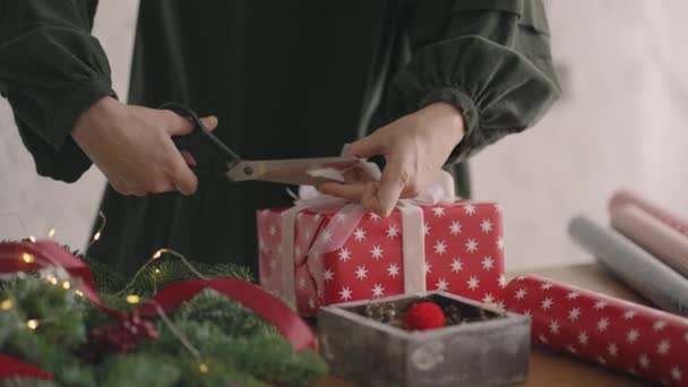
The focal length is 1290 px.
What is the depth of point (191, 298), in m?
1.055
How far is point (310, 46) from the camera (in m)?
1.527
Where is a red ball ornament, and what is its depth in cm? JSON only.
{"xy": [424, 316], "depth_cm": 105.4}
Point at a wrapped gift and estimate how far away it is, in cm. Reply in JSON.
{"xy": [381, 249], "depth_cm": 126.4}
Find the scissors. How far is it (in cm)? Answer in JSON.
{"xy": [251, 170], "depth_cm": 128.2}
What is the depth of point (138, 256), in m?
1.549
